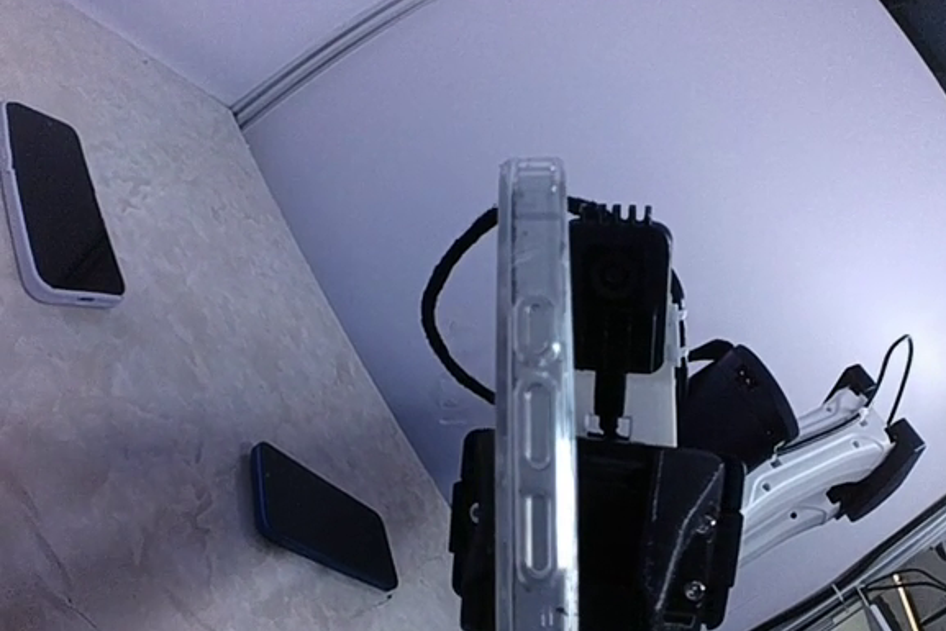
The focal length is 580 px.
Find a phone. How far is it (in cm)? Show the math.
Position in the image: (533, 404)
Endpoints: (495, 467), (576, 467)
Span in the image = 576 - 495 = 81 px
Real span ≈ 1.0 cm
Distance = focal length * real span / span in the image = 580 * 1.0 / 81 = 7.2 cm
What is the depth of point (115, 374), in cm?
25.8
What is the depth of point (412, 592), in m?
0.45
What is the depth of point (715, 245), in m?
0.69
